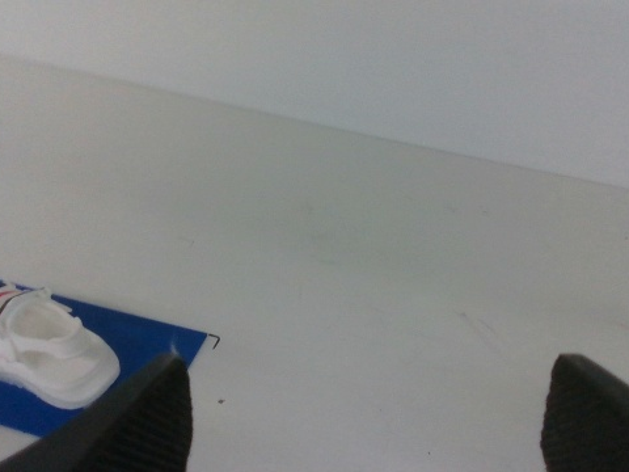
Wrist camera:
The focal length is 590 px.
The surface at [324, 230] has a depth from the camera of 50.7 centimetres.
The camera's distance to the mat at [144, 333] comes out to 41.5 centimetres.
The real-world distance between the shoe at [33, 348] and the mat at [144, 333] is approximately 7.4 centimetres.
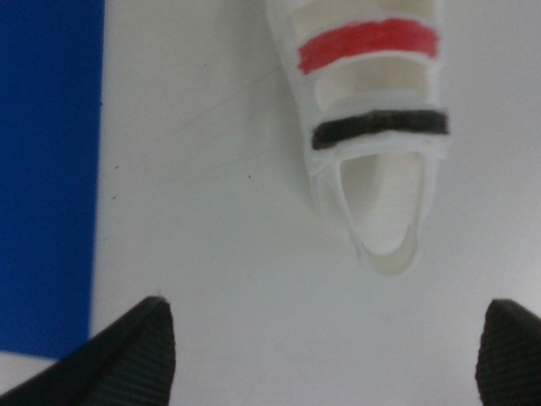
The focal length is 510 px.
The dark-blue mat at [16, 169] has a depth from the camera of 20.1 centimetres.
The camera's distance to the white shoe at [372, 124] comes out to 14.1 centimetres.
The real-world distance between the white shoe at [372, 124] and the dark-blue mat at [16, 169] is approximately 13.9 centimetres.
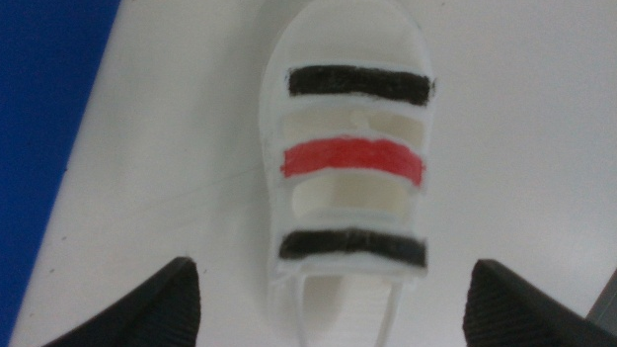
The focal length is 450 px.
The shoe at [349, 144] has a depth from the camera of 12.3 centimetres.
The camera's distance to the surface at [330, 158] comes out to 12.3 centimetres.
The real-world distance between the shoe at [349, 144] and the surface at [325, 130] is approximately 1.0 centimetres.
